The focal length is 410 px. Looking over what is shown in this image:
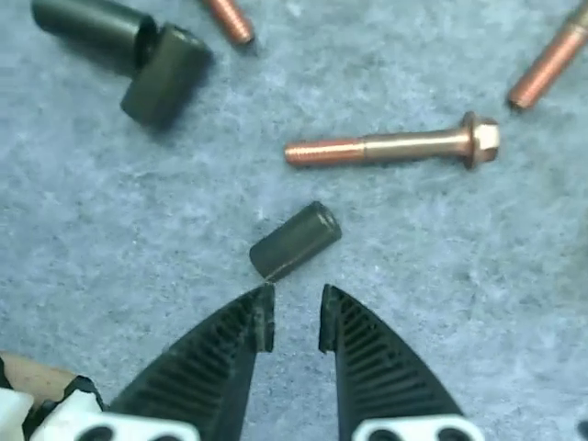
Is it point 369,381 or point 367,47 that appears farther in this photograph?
point 367,47

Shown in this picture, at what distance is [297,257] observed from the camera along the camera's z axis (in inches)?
6.33

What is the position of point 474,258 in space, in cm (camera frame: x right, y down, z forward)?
(7.0, 1.5, 17.1)

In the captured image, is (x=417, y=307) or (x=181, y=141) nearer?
(x=181, y=141)

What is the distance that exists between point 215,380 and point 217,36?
11.5 cm

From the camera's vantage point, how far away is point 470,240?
0.551ft

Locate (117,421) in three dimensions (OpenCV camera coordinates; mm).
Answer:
(-32, 35, 72)

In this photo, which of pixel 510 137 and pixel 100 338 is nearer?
pixel 510 137

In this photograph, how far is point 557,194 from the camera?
15.9cm

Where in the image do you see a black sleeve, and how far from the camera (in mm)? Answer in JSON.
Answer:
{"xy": [296, 241], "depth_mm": 157}

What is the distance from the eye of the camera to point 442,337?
0.608 ft

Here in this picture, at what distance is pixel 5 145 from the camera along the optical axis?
0.533ft

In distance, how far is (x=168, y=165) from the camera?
16.3 cm

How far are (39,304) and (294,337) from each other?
117 mm

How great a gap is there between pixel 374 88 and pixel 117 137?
9.9cm

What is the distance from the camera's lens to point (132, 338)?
0.193 meters

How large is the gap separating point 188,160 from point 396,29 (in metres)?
0.089

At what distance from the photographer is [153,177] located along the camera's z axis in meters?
0.165
